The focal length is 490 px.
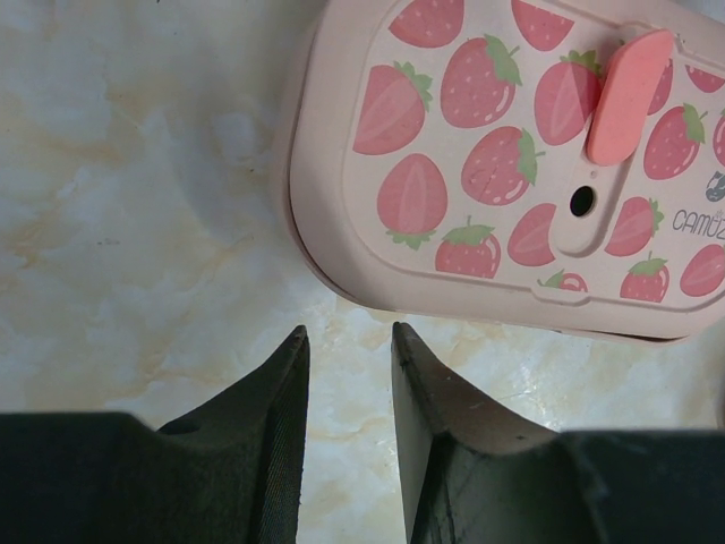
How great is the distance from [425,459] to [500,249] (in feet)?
0.25

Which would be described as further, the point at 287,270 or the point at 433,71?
the point at 287,270

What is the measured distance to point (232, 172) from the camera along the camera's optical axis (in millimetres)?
167

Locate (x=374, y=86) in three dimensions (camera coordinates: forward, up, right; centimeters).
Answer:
(12.0, 4.5, 0.3)

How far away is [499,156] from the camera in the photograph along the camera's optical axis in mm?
137

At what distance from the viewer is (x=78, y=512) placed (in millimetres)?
30

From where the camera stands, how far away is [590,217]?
0.505 ft

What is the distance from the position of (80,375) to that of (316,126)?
122mm

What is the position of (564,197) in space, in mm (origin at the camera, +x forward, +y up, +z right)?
(149, 22, 61)

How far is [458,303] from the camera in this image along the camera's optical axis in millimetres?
145

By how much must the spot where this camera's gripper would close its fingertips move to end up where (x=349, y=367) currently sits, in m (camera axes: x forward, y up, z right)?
(0.051, -0.020, -0.003)

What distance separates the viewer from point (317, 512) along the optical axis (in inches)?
8.37

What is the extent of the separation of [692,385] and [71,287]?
0.31 m

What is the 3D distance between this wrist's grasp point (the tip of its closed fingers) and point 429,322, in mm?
67

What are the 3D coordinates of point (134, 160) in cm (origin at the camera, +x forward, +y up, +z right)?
(15.6, 3.6, -7.4)

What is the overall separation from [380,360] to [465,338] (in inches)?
1.57

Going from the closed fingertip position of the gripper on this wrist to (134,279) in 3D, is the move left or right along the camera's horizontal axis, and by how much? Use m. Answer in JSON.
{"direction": "left", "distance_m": 0.075}

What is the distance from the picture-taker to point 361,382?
8.01 inches

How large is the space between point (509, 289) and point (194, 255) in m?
0.11

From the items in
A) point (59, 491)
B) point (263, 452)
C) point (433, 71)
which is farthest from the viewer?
point (433, 71)

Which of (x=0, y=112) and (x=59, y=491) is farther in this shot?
(x=0, y=112)

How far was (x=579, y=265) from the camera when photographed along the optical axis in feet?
0.51

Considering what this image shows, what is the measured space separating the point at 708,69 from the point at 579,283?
77 mm

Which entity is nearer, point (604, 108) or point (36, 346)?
point (604, 108)

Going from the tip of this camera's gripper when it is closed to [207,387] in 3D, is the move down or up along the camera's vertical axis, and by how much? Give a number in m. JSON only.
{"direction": "down", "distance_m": 0.024}

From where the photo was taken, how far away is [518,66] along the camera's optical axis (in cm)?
13.2

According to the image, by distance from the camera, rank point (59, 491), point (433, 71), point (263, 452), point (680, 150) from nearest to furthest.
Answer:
1. point (59, 491)
2. point (263, 452)
3. point (433, 71)
4. point (680, 150)
